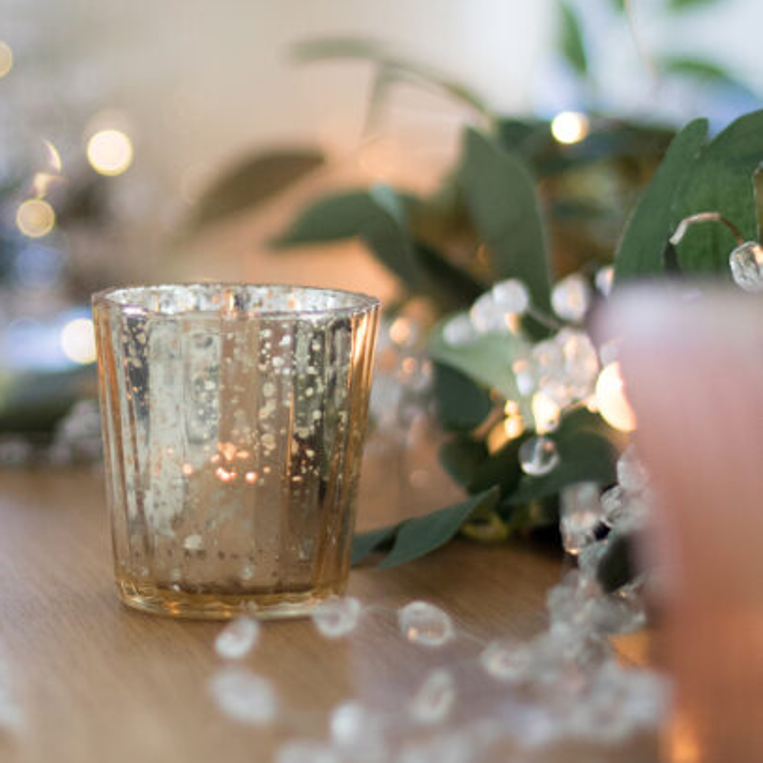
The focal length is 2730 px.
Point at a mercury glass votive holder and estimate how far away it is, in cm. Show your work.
Location: (230, 444)
Opposite edges: (223, 616), (238, 290)
Apparent size = √((238 − 223)² + (616 − 290)²) = 326 px
Physical size ≈ 7.0 cm
Distance from the camera = focal length × physical size / apparent size = 2730 × 7.0 / 326 = 58.6 cm
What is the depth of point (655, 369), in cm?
48.2
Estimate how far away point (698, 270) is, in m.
0.583
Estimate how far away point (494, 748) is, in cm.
51.8
